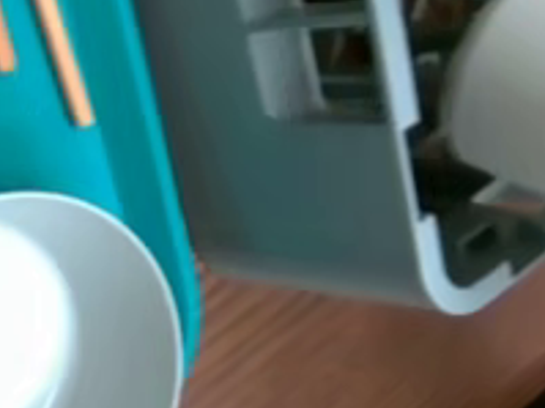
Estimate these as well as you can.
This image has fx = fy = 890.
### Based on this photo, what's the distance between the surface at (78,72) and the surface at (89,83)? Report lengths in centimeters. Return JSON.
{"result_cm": 0.8}

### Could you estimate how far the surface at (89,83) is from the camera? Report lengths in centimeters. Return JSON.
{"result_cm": 30.1}

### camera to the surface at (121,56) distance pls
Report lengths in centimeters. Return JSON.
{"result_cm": 29.7}

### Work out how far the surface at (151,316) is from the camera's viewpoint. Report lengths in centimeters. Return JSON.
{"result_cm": 28.2}

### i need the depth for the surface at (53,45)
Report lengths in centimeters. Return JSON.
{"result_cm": 28.6}

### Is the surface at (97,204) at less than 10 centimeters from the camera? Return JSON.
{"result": false}

